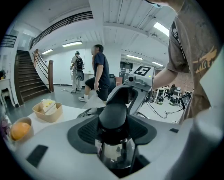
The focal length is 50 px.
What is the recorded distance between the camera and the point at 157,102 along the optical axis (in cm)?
204.5

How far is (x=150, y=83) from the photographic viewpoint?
148 mm

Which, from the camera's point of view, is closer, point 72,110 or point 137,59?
point 72,110

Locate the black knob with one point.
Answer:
[113,118]

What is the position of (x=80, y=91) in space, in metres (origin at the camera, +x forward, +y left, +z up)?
(2.075, 1.361, -0.073)

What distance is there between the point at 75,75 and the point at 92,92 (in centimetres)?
94.7

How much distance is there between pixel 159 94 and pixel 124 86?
9.666 feet

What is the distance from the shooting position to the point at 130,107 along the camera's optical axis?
11.9cm

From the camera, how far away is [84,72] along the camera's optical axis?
261.8 cm

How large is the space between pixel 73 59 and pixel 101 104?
1.993 metres

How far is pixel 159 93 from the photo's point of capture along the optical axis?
6.783 feet

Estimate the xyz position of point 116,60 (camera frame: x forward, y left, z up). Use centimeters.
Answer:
(263.6, -26.5, 156.4)

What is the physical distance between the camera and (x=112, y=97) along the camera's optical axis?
0.166m

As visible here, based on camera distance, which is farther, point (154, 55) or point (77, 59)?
point (154, 55)

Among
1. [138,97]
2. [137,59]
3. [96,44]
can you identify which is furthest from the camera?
[137,59]

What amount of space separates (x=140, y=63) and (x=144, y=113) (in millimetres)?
4863

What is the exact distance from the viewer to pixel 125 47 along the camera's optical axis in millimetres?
2754

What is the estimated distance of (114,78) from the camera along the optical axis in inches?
87.90
